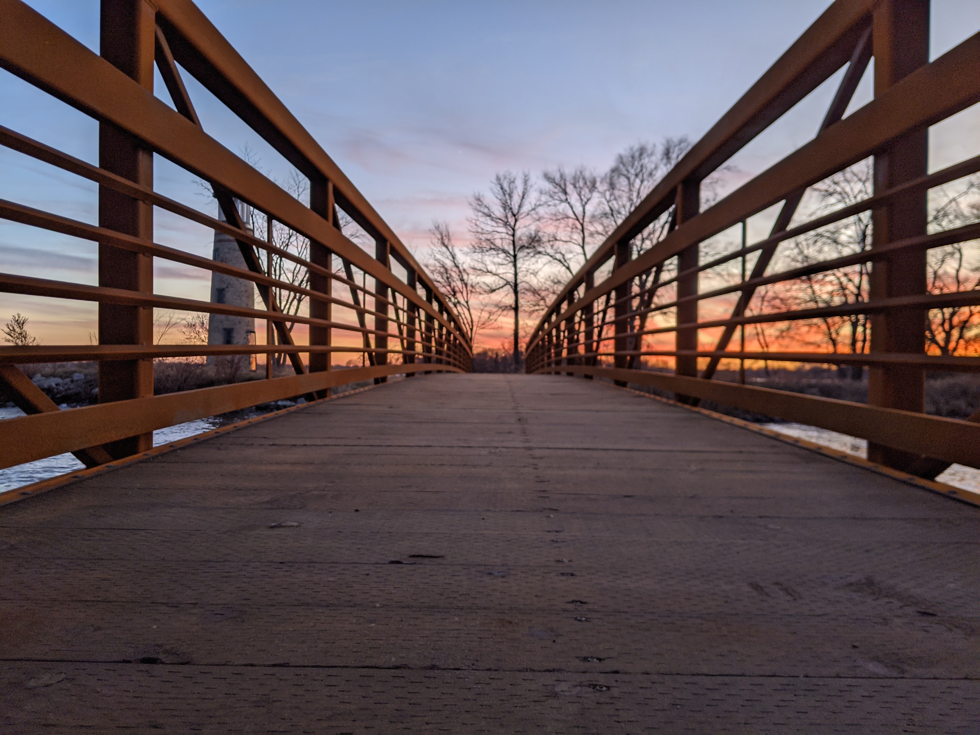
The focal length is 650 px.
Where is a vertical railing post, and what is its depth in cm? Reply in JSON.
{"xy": [686, 283], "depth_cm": 367.3}
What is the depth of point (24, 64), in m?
1.764
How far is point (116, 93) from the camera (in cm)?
201.8
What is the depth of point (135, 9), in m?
2.127
